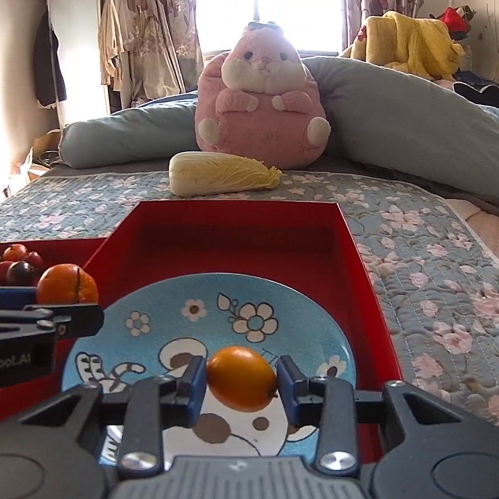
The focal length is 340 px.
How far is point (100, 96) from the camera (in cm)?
200.6
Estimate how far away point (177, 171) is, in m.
0.58
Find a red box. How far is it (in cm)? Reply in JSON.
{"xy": [301, 246], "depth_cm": 38.9}
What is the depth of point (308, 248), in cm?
38.8
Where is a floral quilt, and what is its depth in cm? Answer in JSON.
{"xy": [471, 338], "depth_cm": 26.0}
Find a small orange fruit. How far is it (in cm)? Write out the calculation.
Pixel: (240, 378)
Edges: (219, 400), (262, 357)
Size in pixels = sqrt((262 - 219)^2 + (400 - 357)^2) = 61 px
Real size ≈ 2.6 cm
Depth = focal length * real size / size in pixels = 340 * 2.6 / 61 = 14.5 cm
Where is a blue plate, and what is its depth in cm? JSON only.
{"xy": [174, 320], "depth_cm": 29.3}
